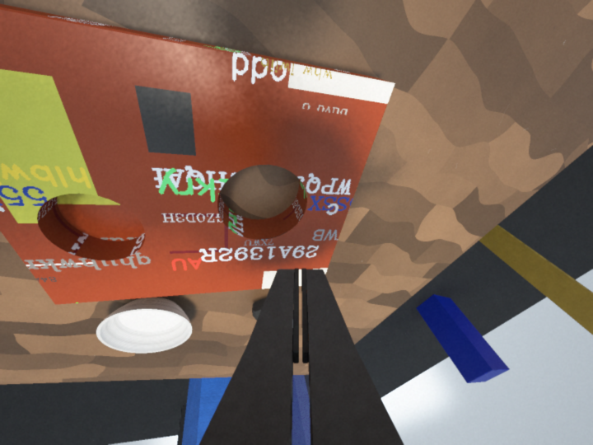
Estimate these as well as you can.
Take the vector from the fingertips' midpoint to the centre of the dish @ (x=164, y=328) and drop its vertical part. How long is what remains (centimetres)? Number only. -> 13.1
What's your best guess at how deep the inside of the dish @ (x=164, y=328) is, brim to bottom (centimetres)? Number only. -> 1.2
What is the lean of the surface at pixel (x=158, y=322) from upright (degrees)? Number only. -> 90
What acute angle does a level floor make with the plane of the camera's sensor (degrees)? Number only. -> 40
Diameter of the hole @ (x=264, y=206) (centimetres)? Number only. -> 4.4
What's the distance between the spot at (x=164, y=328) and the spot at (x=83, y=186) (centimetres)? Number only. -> 13.4
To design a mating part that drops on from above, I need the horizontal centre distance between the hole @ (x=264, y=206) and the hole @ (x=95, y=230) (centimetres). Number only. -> 7.5
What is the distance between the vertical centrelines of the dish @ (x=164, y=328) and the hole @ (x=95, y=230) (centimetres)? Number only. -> 9.4
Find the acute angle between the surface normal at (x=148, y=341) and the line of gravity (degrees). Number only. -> 59
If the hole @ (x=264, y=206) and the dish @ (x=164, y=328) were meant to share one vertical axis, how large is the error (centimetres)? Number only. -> 12.9
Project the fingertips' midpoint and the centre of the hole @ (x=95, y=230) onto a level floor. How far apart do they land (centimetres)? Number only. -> 8.4
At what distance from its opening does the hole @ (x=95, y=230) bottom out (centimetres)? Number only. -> 1.4
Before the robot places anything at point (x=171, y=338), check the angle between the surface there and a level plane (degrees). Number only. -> 60
